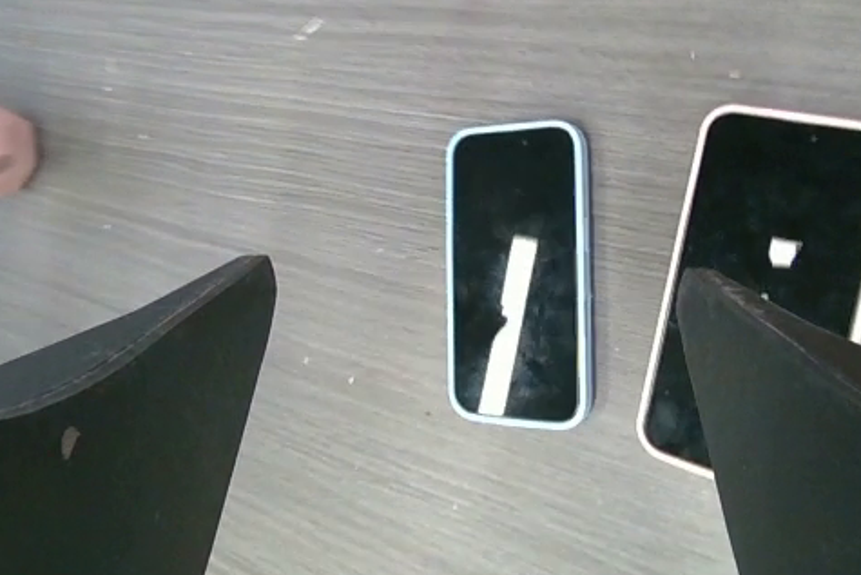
**How long would the phone near column 515, row 176 be if I held it up to a ruler?**
15.2 centimetres

**What distance is the phone near column 515, row 176 from the camera at?**
36.5 centimetres

